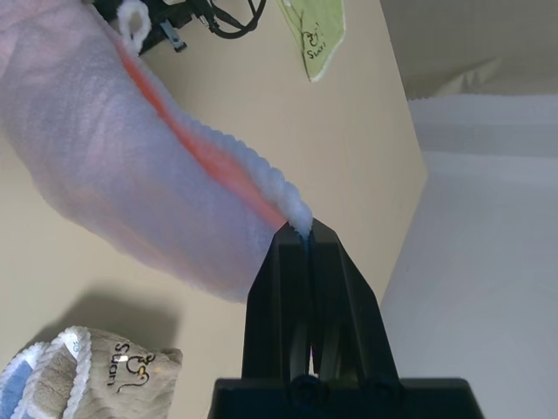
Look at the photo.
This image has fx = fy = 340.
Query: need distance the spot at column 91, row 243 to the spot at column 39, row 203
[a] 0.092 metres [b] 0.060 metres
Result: [b]
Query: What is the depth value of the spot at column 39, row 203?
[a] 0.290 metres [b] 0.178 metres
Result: [a]
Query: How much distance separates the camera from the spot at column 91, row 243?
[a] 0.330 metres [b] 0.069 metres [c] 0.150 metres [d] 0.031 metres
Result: [a]
